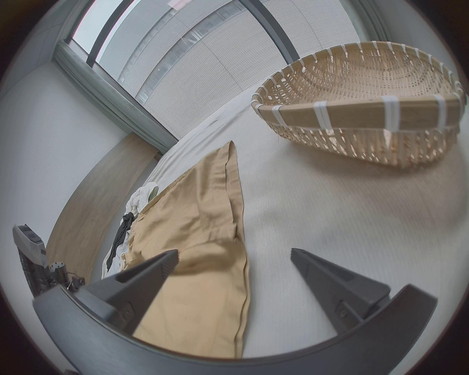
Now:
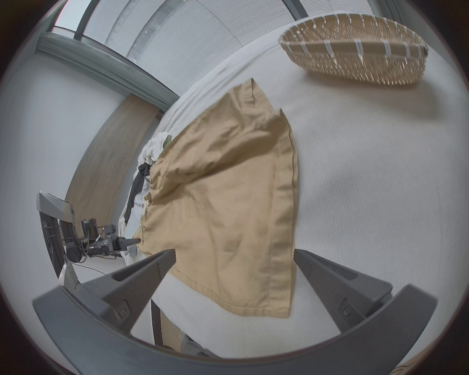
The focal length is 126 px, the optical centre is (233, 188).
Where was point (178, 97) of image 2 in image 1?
[176, 141]
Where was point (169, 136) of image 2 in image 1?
[156, 188]
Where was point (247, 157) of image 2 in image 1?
[201, 272]
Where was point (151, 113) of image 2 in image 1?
[150, 154]
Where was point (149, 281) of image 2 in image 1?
on the gripper
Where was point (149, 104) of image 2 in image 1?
[148, 145]
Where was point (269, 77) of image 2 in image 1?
[248, 142]
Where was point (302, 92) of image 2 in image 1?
[281, 177]
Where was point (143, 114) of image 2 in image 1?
[142, 154]
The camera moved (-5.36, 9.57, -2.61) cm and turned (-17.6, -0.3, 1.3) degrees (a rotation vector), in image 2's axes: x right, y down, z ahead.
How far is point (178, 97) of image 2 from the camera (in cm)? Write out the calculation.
Same point in image 1: (176, 141)
Lens distortion: too large to triangulate
Depth ≈ 107.5 cm
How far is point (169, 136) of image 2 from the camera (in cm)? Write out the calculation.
Same point in image 1: (156, 188)
Lens distortion: too large to triangulate
Depth ≈ 54.3 cm
